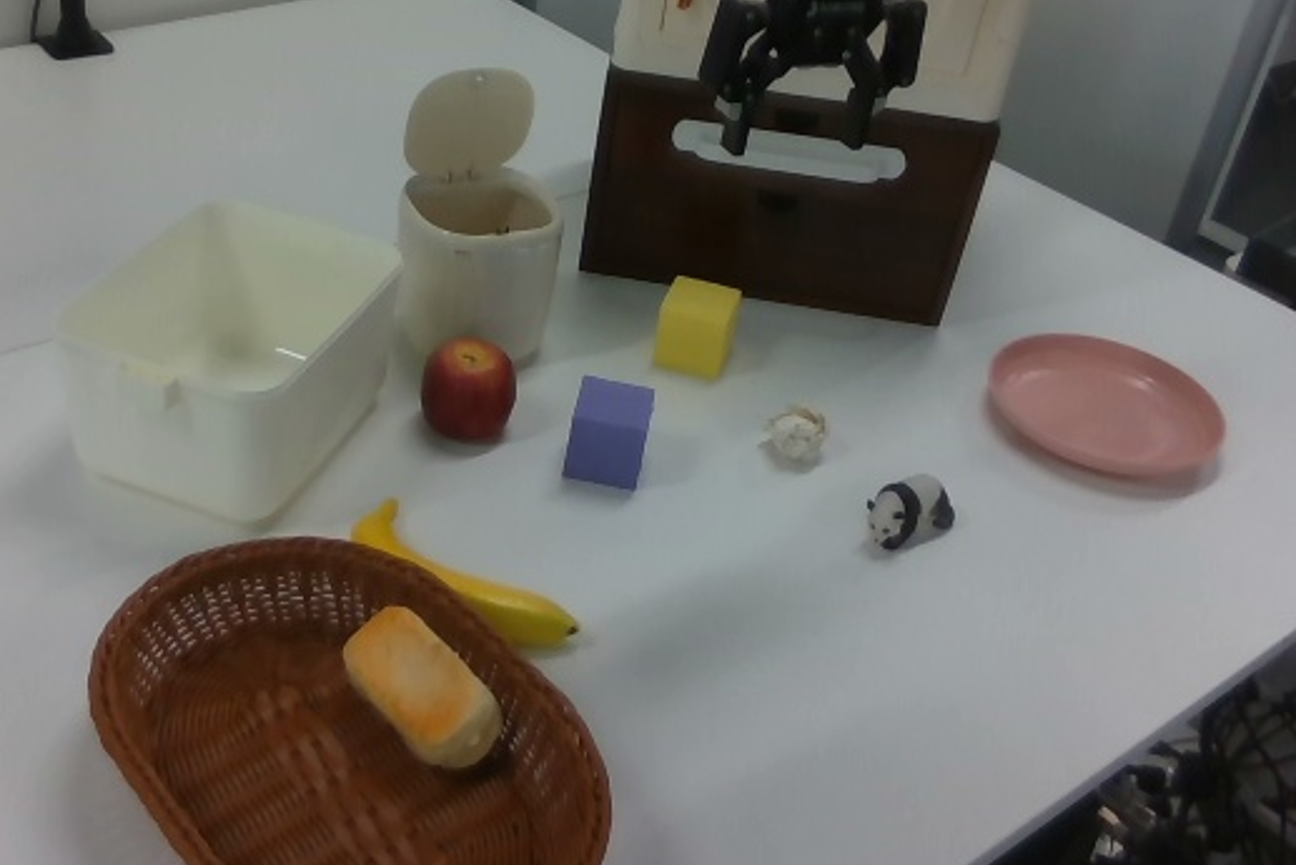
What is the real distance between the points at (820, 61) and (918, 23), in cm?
7.1
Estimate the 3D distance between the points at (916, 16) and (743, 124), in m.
0.131
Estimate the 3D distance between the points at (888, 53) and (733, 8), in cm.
13.5
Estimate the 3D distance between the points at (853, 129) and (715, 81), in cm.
12.1
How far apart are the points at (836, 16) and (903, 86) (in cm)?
8.1
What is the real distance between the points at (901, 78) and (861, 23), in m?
0.056
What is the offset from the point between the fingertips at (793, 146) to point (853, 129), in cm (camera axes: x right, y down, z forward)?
4.2, -1.3, 0.6
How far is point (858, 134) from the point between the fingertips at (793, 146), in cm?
4.5
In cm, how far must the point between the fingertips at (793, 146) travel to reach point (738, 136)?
5.0
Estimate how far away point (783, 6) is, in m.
0.959
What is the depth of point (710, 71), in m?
0.986
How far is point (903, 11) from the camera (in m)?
0.997
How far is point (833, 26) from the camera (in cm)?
97.7
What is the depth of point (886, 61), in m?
1.029
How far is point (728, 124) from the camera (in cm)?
100.0
